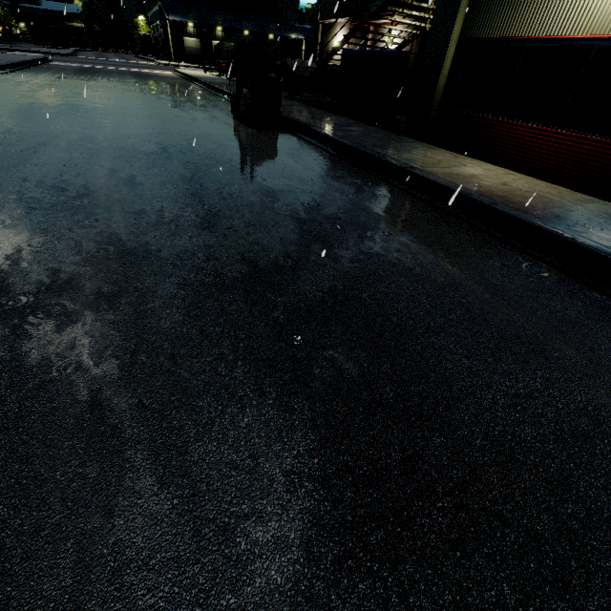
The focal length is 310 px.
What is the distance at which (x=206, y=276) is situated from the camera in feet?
10.4

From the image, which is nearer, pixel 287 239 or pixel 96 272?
pixel 96 272

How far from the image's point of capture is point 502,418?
211 centimetres

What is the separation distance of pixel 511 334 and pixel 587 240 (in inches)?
99.1

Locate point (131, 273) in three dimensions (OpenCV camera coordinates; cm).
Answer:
(-176, -32, 308)

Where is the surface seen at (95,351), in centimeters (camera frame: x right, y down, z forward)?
(-155, 34, 226)

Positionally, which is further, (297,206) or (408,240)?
(297,206)

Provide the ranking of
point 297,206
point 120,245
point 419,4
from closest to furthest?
1. point 120,245
2. point 297,206
3. point 419,4

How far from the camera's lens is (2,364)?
211 centimetres

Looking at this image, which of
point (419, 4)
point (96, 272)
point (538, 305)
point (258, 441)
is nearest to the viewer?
point (258, 441)

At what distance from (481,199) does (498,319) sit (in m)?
3.06

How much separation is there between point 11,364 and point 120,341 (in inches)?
26.2

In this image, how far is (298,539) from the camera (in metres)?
1.47

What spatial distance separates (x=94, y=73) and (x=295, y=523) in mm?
31166

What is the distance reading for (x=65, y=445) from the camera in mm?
1724

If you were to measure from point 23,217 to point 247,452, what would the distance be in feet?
14.1

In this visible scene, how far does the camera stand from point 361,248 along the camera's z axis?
13.0 feet

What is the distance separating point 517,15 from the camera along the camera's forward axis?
6.97 meters

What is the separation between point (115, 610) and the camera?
4.06 ft

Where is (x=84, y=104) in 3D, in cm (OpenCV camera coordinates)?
(-799, -727, 1105)

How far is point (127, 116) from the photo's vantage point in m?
9.85

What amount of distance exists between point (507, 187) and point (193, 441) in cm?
695

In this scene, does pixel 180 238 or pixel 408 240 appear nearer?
pixel 180 238
